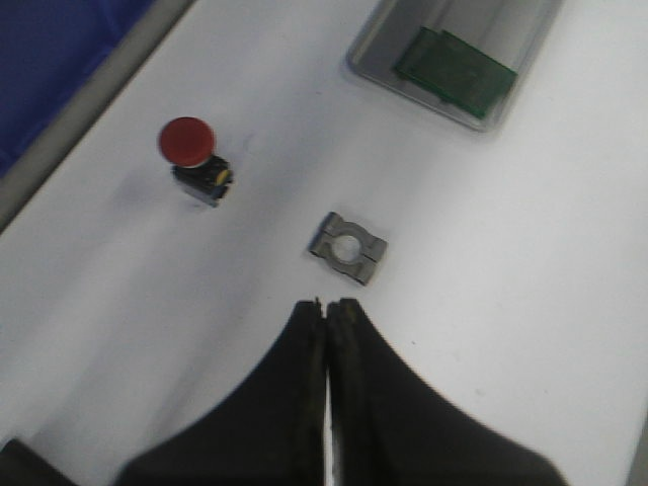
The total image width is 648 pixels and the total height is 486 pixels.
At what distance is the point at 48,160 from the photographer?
1.328 ft

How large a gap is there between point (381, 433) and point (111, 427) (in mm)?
341

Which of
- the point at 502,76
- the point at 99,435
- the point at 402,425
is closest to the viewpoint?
the point at 402,425

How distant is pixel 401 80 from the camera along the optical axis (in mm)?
451

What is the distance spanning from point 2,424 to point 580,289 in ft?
1.417

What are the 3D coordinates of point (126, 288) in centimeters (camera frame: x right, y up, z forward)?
(-15.2, -5.1, 38.1)

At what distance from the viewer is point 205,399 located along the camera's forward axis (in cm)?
35.4

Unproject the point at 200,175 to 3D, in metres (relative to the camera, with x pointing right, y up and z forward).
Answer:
(-0.092, 0.034, 0.371)

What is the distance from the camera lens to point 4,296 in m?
0.377

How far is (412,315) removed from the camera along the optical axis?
1.238 ft

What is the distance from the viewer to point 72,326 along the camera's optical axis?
0.370m

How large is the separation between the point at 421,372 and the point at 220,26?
0.356 m

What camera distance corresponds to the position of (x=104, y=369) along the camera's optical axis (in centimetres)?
36.0

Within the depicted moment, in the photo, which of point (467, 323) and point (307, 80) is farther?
point (307, 80)

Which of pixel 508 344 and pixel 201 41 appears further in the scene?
pixel 201 41

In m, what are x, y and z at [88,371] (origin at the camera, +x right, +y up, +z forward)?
(-0.169, -0.108, 0.359)

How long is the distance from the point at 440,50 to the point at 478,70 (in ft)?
0.129

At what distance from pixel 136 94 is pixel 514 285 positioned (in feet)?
1.172

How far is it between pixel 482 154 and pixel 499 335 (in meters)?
0.153

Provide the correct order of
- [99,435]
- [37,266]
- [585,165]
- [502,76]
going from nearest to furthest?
[99,435], [37,266], [585,165], [502,76]

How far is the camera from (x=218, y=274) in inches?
15.19

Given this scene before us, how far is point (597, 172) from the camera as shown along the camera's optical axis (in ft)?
1.388

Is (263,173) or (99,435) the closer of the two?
(99,435)
